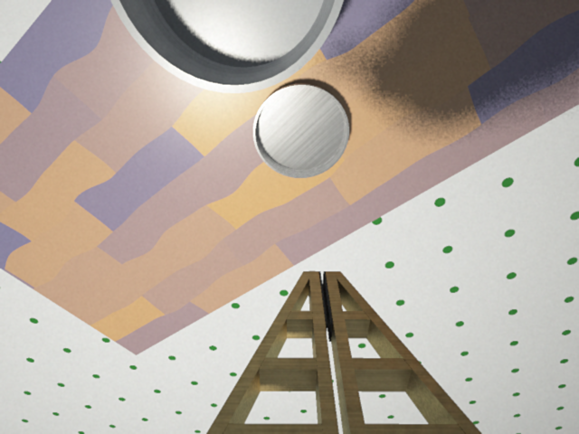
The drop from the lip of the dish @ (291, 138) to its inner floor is 0.3 in.
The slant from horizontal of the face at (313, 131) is 0 degrees.
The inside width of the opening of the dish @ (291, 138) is 2.2 in.
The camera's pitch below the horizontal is 57 degrees.
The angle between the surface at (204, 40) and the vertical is 90 degrees.
